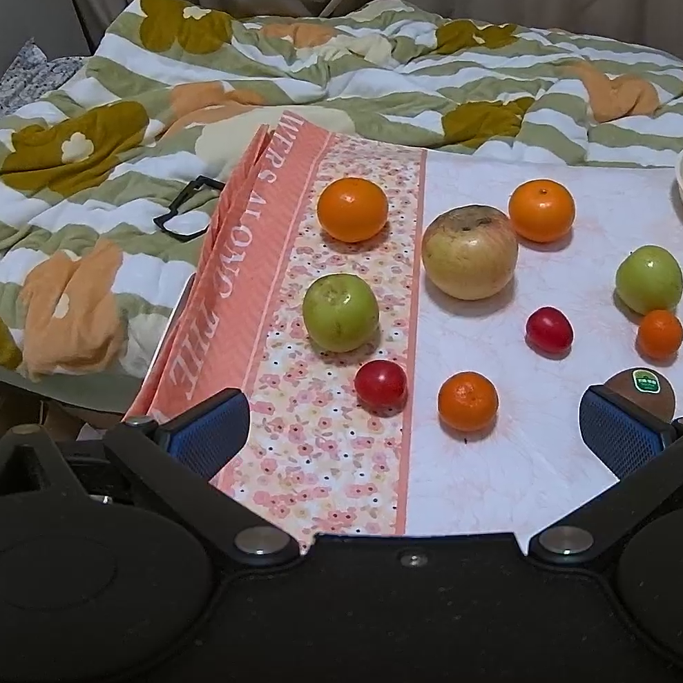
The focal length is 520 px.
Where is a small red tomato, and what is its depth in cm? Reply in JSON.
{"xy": [550, 334], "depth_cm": 35.2}
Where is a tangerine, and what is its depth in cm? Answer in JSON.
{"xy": [351, 209], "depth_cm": 41.7}
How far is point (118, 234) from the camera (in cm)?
72.4
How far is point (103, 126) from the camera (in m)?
0.869
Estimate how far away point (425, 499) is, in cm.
28.6
